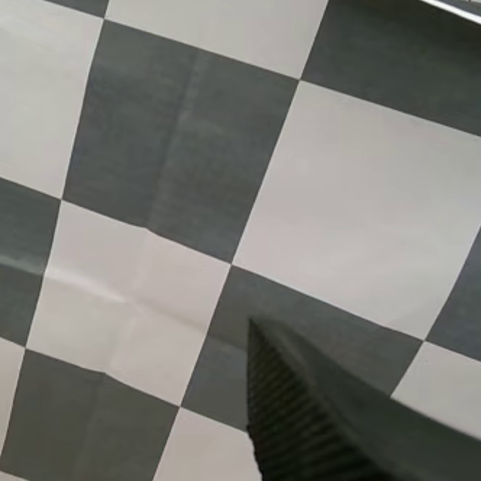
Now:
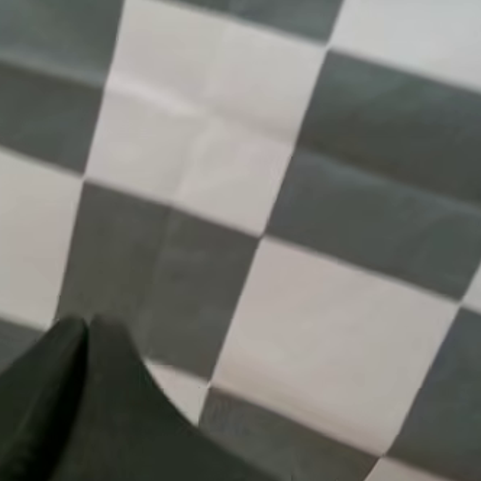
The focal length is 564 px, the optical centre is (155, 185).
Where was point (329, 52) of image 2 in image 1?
[233, 267]
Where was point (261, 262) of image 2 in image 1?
[179, 428]
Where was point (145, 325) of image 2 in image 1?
[81, 471]
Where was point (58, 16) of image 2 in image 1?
[2, 216]
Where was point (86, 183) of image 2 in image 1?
[27, 351]
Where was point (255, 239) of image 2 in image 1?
[175, 408]
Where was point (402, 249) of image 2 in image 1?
hidden
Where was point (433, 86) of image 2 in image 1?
[319, 305]
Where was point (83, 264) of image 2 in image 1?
[26, 418]
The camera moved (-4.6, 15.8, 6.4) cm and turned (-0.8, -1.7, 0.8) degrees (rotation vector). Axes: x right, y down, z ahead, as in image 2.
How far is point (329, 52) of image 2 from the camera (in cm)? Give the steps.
Match in image 1: (233, 267)
Lens distortion: small
Without the rotation = (233, 267) rotated by (0.8, 1.7, -0.8) degrees = (251, 258)
Disparity in y = 258 - 52 = 206 px
Pixels from centre = 258 - 185 = 73 px
Depth = (focal length * move down - pixels from centre * move ahead) / disparity = (564 * 15.8 - 73 * 6.4) / 206 = (8911.2 - 467.2) / 206 = 8444 / 206 = 41.0 cm
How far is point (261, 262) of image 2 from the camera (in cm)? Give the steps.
Match in image 1: (179, 428)
Lens distortion: small
Without the rotation = (179, 428) rotated by (0.8, 1.7, -0.8) degrees = (199, 419)
Disparity in y = 419 - 262 = 157 px
Pixels from centre = 419 - 185 = 234 px
Depth = (focal length * move down - pixels from centre * move ahead) / disparity = (564 * 15.8 - 234 * 6.4) / 157 = (8911.2 - 1497.6) / 157 = 7413.6 / 157 = 47.2 cm
